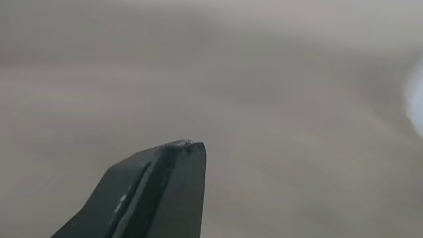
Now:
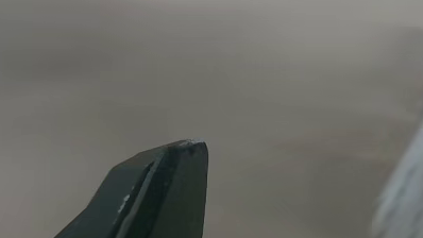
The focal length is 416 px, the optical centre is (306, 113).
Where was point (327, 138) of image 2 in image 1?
[385, 83]
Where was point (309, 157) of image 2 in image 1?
[377, 87]
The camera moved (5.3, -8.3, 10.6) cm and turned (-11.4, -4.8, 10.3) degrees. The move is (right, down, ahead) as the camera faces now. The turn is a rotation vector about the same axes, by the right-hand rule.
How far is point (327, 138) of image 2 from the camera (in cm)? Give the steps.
In image 1: (385, 83)
Lens distortion: small
Corrected for the turn = (385, 83) rotated by (11.4, 4.8, -10.3) degrees = (411, -22)
Parallax in y = -22 - 138 = -160 px
Pixels from centre = -22 - 113 = -135 px
Depth = (focal length * move down - pixels from centre * move ahead) / parallax = (416 * (-8.3) - (-135) * 10.6) / (-160) = (-3452.8 - (-1431)) / (-160) = -2021.8 / (-160) = 12.6 cm
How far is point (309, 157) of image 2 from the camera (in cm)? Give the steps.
In image 1: (377, 87)
Lens distortion: small
Corrected for the turn = (377, 87) rotated by (11.4, 4.8, -10.3) degrees = (403, -16)
Parallax in y = -16 - 157 = -173 px
Pixels from centre = -16 - 113 = -129 px
Depth = (focal length * move down - pixels from centre * move ahead) / parallax = (416 * (-8.3) - (-129) * 10.6) / (-173) = (-3452.8 - (-1367.4)) / (-173) = -2085.4 / (-173) = 12.1 cm
